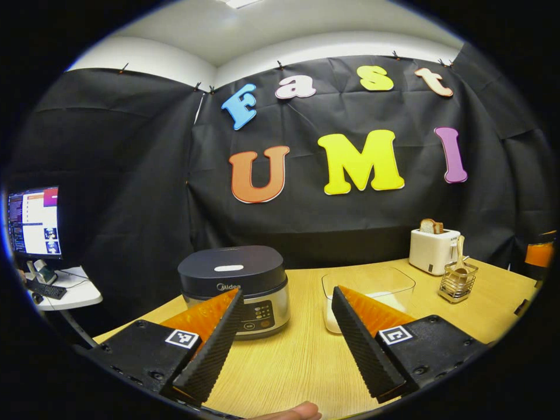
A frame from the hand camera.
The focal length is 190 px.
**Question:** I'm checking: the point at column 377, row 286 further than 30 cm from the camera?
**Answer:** Yes.

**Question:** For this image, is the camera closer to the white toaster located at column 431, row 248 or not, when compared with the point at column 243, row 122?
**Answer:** Yes.

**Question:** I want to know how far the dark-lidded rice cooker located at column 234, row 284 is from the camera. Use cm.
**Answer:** ~25.0 cm.

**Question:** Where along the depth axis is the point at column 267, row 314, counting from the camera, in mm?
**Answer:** ~264 mm.

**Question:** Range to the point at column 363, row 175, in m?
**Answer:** ~0.673 m.

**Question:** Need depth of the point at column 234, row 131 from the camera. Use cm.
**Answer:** ~94.0 cm.

